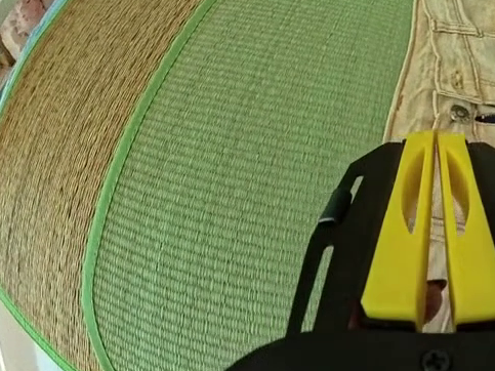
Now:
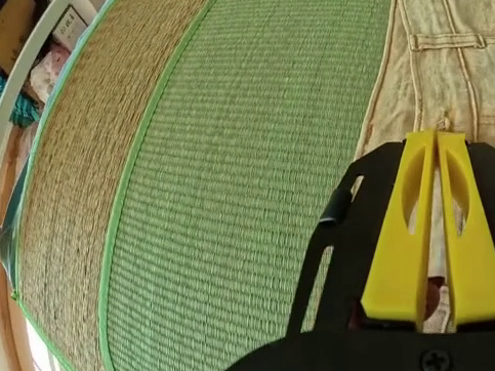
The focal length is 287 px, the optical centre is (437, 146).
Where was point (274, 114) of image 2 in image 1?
[313, 75]
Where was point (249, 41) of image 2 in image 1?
[286, 8]
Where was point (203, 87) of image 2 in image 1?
[237, 39]
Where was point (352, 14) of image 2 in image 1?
[381, 6]
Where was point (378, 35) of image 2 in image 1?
[404, 28]
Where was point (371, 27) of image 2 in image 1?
[398, 20]
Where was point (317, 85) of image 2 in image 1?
[353, 58]
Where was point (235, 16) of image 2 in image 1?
out of view
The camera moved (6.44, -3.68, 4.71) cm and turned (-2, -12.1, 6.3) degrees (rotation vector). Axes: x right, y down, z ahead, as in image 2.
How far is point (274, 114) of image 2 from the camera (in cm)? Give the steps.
Same point in image 1: (313, 75)
Lens distortion: too large to triangulate
Depth ≈ 20.5 cm
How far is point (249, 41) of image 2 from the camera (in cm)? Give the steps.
Same point in image 1: (286, 8)
Lens distortion: too large to triangulate
Depth ≈ 23.1 cm
